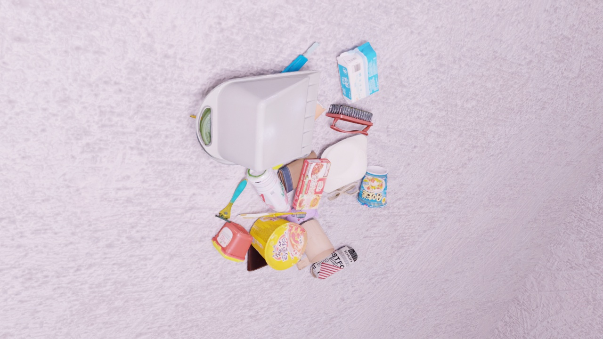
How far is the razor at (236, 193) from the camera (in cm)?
111.5
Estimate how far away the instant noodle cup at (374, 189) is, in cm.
133.7
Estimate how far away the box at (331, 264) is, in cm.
145.2
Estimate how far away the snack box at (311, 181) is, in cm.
119.0
